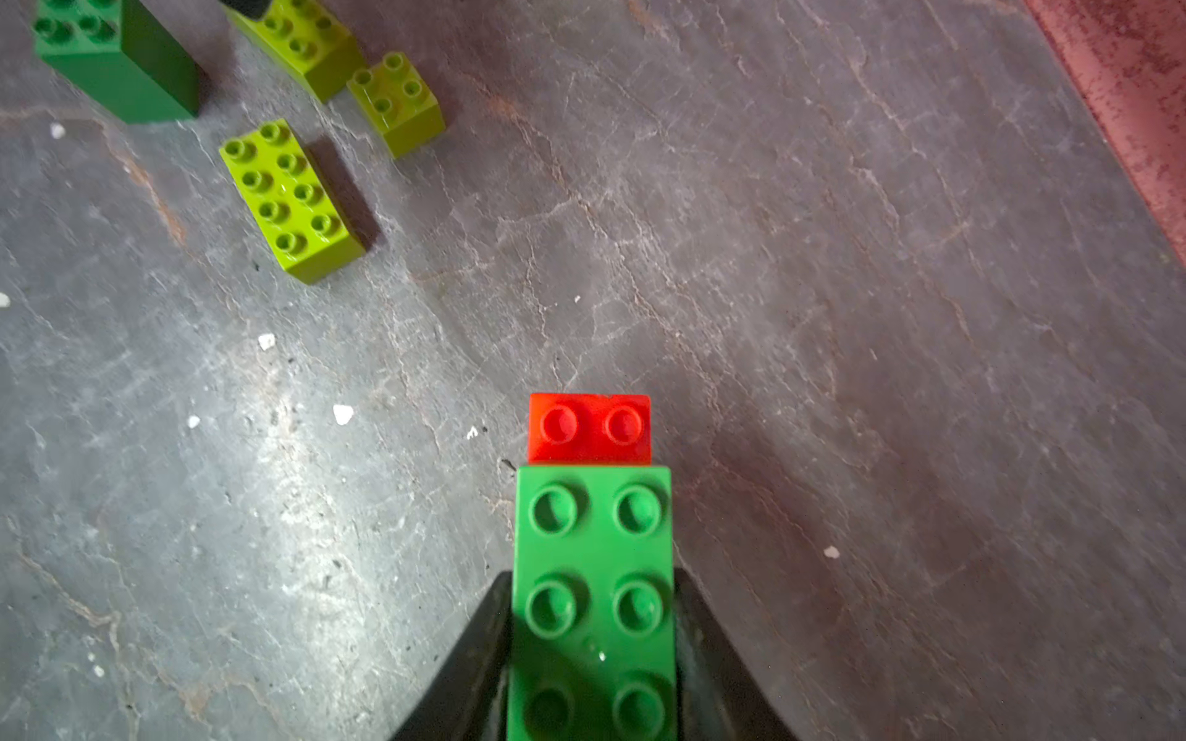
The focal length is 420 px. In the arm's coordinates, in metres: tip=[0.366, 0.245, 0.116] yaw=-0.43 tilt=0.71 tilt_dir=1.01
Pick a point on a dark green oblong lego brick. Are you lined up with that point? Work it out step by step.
Dark green oblong lego brick: pixel (595, 585)
Going straight down, the gripper lands at: (589, 599)
Offset right in the image ≈ 0.000 m
Offset up in the image ≈ 0.005 m
Image right, in the arm's axes = (cos(yaw), sin(yaw)) = (cos(-0.43), sin(-0.43)) = (0.909, -0.417)
Image up, in the arm's axes = (-sin(yaw), cos(yaw)) = (0.417, 0.909)
Move = offset right × image right + offset up × image up = 0.000 × (0.909, -0.417) + 0.005 × (0.417, 0.909) = (0.002, 0.005) m
Target = tip + move = (0.366, 0.245) + (0.002, 0.005) = (0.368, 0.250) m
Distance to move = √(0.002² + 0.005²) = 0.005 m
Lined up (within 0.02 m)? 0.005 < 0.02, so yes
